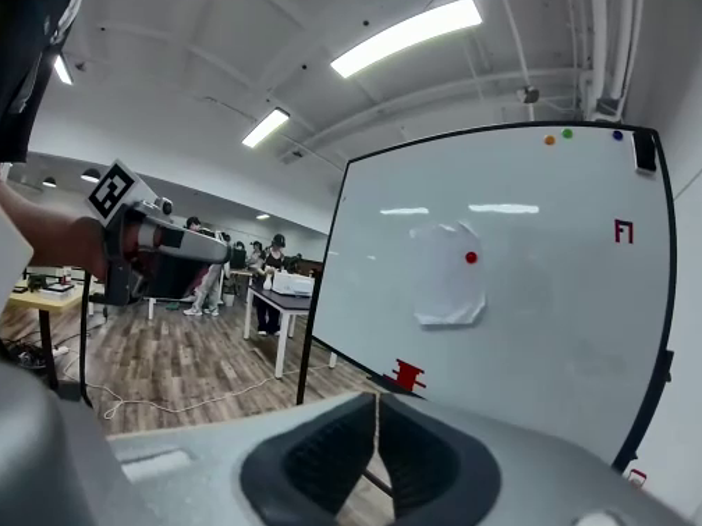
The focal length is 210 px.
Q: Give me the width of the paper at column 450, row 290, please. Answer in a sentence.
A: For the paper at column 450, row 290, the width is 21 centimeters.
